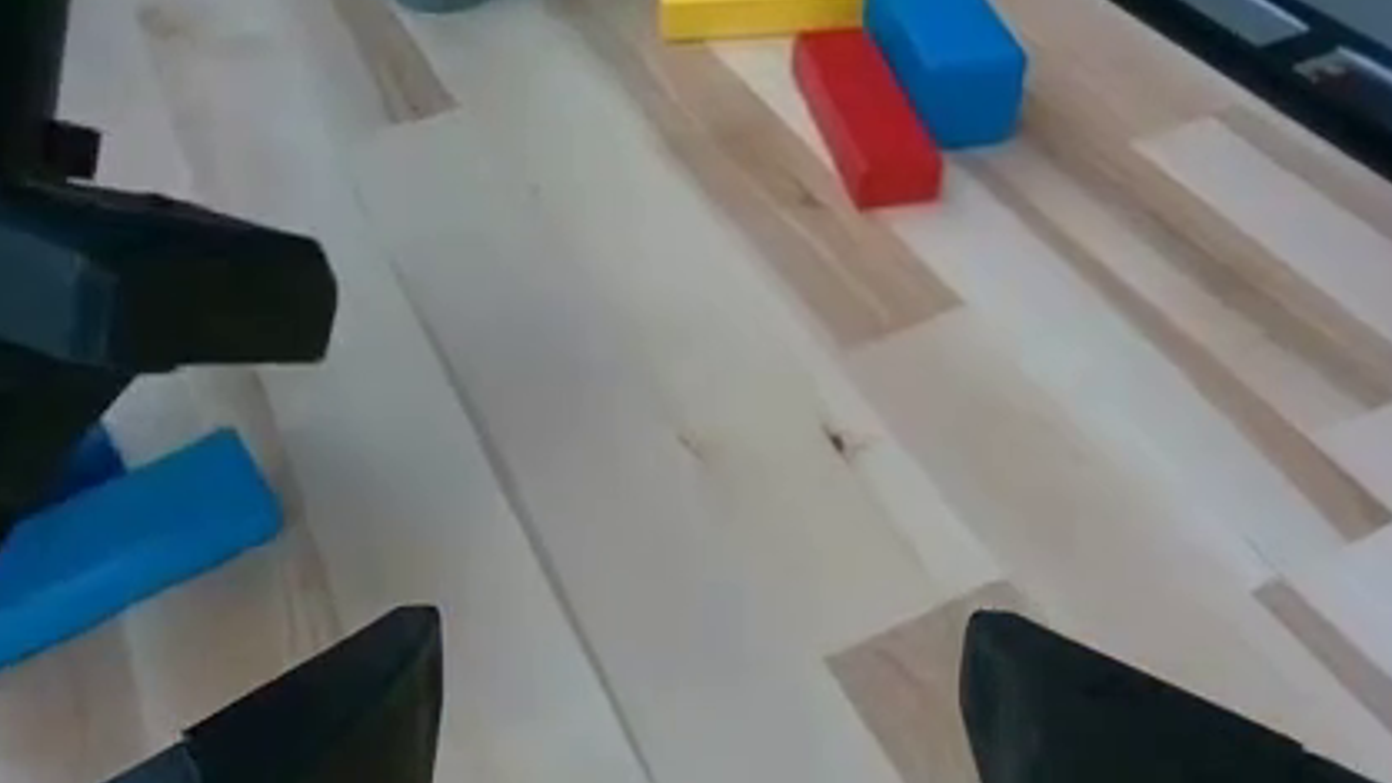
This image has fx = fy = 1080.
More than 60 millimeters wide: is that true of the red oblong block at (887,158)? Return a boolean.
false

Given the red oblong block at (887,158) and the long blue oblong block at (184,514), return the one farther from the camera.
the red oblong block

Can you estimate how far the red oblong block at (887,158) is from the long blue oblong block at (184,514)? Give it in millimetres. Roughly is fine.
208 millimeters

